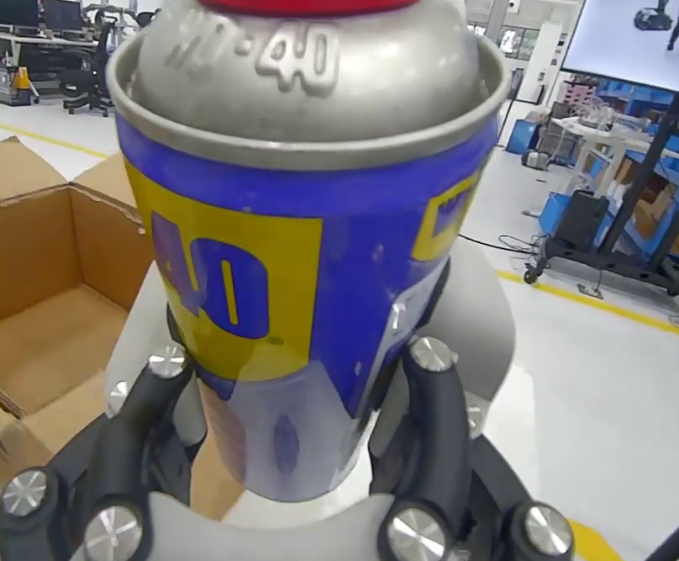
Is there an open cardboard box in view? Yes, an open cardboard box is on the left.
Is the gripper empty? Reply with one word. No
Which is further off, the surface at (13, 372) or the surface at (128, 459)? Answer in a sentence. Checking the surface at (13, 372) against the surface at (128, 459), the farther from the camera turns out to be the surface at (13, 372).
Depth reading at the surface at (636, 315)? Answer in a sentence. The distance from the camera to the surface at (636, 315) is 221.2 cm.
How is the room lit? Brightly and fairly evenly
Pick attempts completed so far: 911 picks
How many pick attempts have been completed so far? 911 picks
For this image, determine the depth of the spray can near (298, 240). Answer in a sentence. Along the camera's viewing axis, the spray can near (298, 240) is 5.9 cm out.
